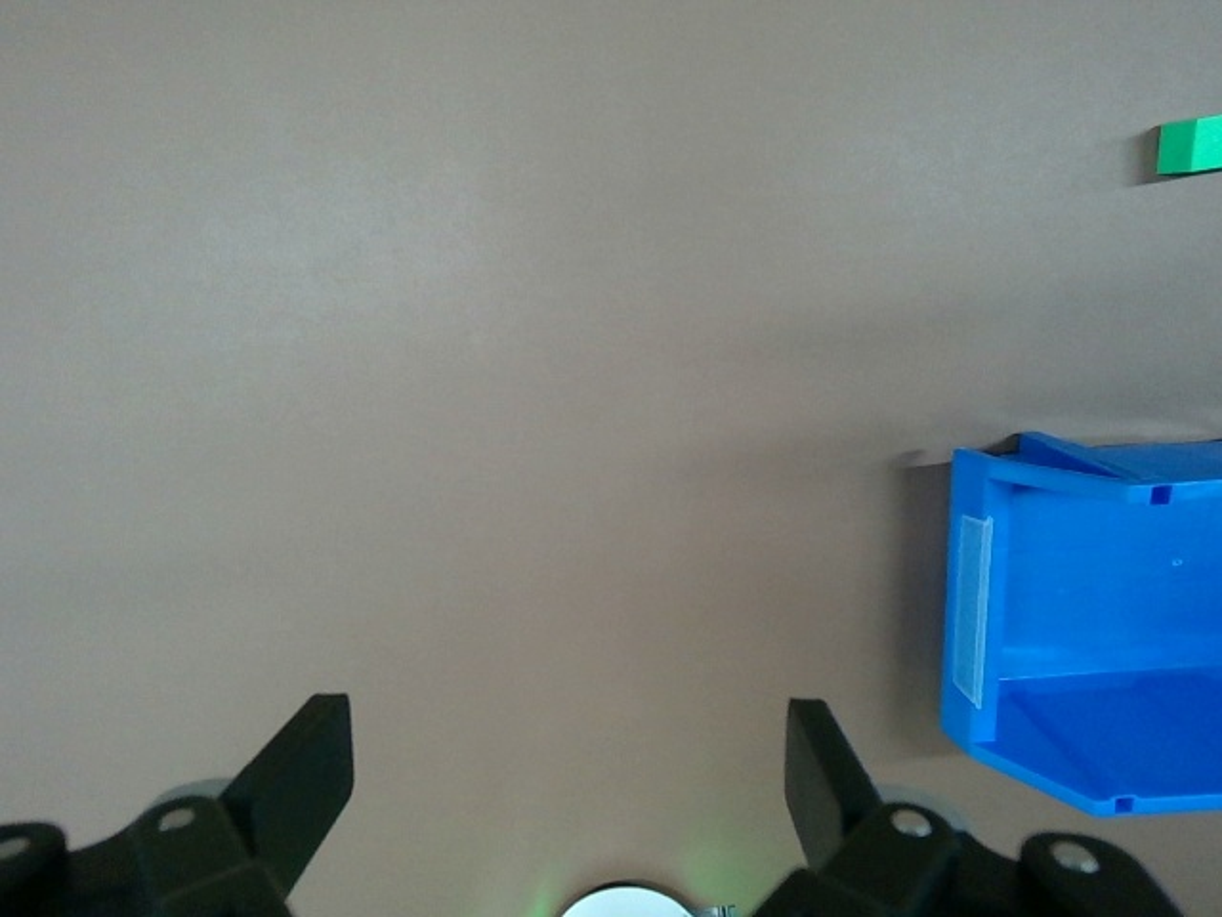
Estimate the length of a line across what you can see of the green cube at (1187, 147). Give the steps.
Physical size ≈ 3.9 cm
Opposite edges: (1187, 119), (1187, 174)
Size in pixels = 174 - 119 = 55 px
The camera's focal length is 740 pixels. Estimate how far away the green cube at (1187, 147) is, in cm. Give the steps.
Distance from the camera = focal length · physical size / size in pixels = 740 · 3.9 / 55 = 52.5 cm
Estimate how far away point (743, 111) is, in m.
0.554
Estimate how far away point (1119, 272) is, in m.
0.579
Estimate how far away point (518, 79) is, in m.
0.546
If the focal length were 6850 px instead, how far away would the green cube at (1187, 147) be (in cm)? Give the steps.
Distance from the camera = focal length · physical size / size in pixels = 6850 · 3.9 / 55 = 485.7 cm
